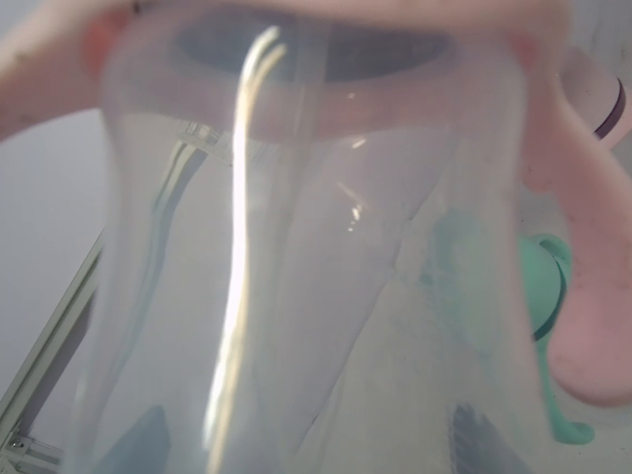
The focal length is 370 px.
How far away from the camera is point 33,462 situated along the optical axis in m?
0.54

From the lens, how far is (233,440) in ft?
0.27

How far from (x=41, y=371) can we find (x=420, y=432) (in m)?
0.57

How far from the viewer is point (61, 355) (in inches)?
20.79

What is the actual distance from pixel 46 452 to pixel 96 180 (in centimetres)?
38.7

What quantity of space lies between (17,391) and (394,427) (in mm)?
597

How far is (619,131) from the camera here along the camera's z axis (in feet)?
0.81

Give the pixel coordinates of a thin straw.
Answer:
[240, 205]

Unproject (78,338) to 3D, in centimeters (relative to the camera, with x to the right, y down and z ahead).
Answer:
(-33.7, 13.2, 53.4)

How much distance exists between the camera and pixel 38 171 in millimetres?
462

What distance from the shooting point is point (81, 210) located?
1.585 feet

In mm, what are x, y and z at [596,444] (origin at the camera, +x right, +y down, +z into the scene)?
(208, 143, 288)

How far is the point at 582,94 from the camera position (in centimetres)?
23.4

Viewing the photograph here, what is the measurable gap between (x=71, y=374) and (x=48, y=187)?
260mm

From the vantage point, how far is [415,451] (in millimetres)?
133
